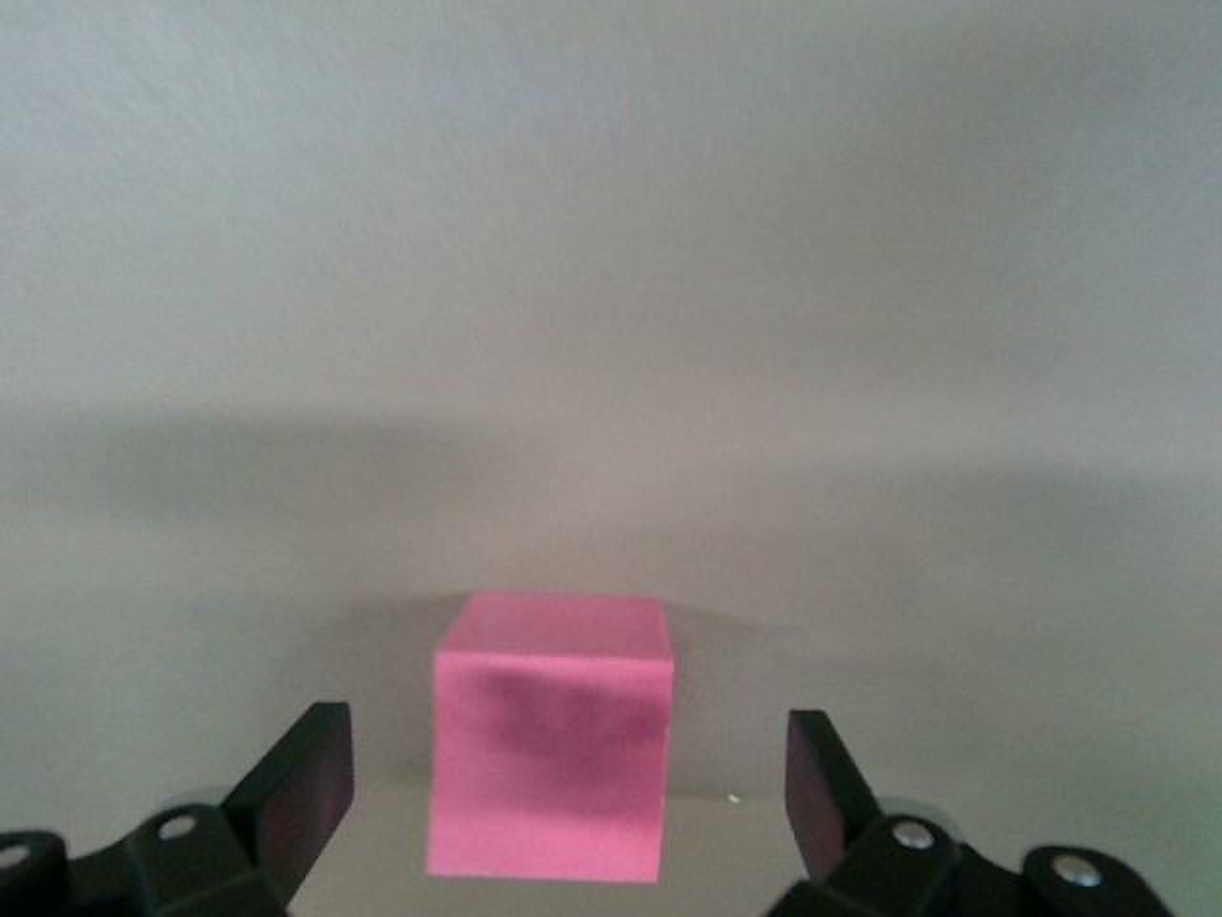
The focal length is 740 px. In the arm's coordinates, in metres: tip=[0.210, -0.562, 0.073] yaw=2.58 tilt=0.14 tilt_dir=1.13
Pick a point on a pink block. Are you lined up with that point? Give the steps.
Pink block: pixel (548, 682)
Where the gripper would land: (573, 708)
Error right in the picture ≈ -0.006 m
Error up in the picture ≈ 0.007 m
Picture right, in the arm's axes = (cos(yaw), sin(yaw)) = (cos(2.58), sin(2.58)) = (-0.846, 0.533)
Picture up, in the arm's axes = (-sin(yaw), cos(yaw)) = (-0.533, -0.846)
Move = error right · picture right + error up · picture up = -0.006 · (-0.846, 0.533) + 0.007 · (-0.533, -0.846) = (0.001, -0.009) m
New position = tip + move = (0.210, -0.562) + (0.001, -0.009) = (0.211, -0.571) m
Distance to move = √(0.001² + (-0.009)²) = 0.009 m
Lined up (within 0.02 m)? 0.009 < 0.02, so yes
